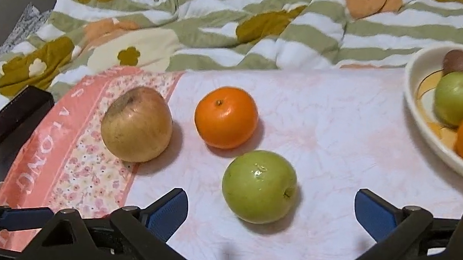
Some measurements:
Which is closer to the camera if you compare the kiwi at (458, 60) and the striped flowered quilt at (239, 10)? the kiwi
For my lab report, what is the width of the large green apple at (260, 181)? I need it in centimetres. 5.3 centimeters
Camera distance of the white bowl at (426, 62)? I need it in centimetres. 28.6 centimeters
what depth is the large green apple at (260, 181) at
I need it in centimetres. 18.8 centimeters
